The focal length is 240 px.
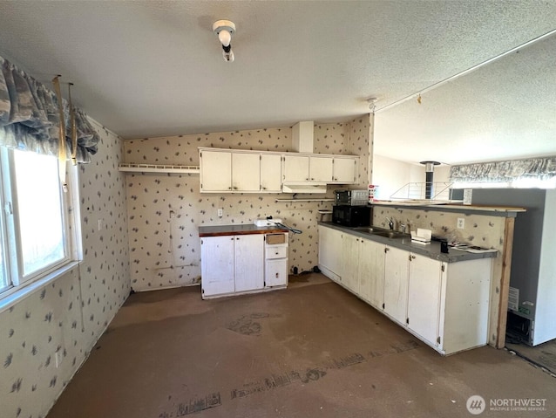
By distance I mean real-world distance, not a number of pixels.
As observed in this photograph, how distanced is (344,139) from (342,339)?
3178 millimetres

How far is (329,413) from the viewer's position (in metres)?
1.57

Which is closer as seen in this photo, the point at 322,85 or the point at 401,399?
the point at 401,399

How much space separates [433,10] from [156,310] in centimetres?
373

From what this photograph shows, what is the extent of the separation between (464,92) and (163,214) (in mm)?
4137

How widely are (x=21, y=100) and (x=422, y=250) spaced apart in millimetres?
2999

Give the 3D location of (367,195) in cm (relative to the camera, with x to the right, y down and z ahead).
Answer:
(137, -21, 361)

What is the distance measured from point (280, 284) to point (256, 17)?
3128 millimetres

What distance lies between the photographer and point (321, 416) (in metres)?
1.54

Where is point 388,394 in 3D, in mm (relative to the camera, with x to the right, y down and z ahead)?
(804, 1347, 1716)

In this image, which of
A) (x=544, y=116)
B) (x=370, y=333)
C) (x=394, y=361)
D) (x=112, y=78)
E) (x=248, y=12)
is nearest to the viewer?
(x=248, y=12)

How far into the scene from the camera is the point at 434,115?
338cm

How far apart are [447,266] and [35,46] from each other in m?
3.04

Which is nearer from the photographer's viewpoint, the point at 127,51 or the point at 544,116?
the point at 127,51

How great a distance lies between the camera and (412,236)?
2593 mm

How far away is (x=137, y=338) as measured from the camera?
7.81 feet

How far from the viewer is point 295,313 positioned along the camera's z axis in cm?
285

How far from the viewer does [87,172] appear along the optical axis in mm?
2235

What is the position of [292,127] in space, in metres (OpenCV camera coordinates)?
(0.24, -1.35, 3.94)

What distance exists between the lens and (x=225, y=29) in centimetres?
120

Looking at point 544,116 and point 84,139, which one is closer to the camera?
point 84,139

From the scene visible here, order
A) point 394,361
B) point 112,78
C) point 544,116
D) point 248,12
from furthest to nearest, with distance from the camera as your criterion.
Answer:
point 544,116
point 394,361
point 112,78
point 248,12

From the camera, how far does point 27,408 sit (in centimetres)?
137
